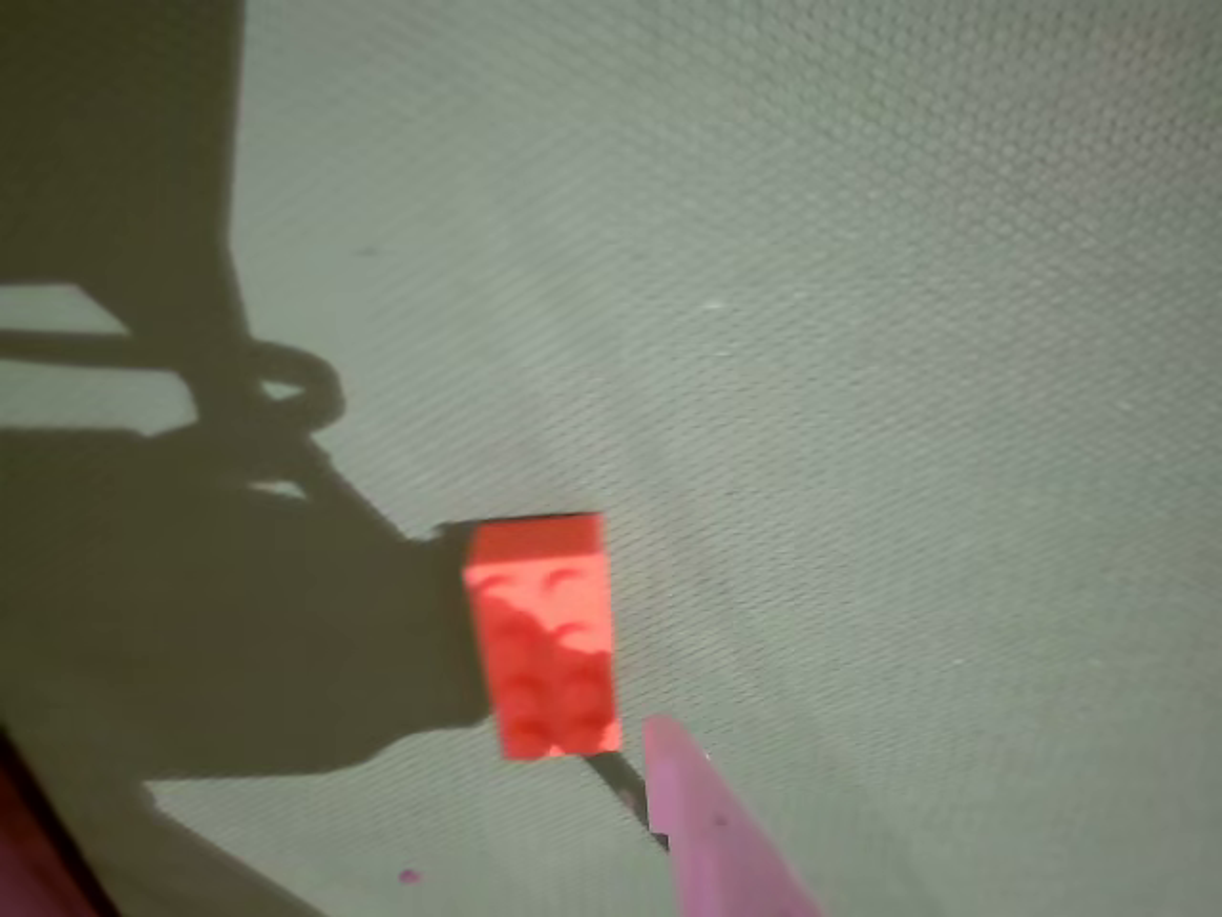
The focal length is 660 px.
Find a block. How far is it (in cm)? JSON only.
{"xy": [537, 577], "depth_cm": 7.6}
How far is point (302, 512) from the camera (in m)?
0.083
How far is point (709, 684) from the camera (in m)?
0.096
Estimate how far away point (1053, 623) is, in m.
0.092
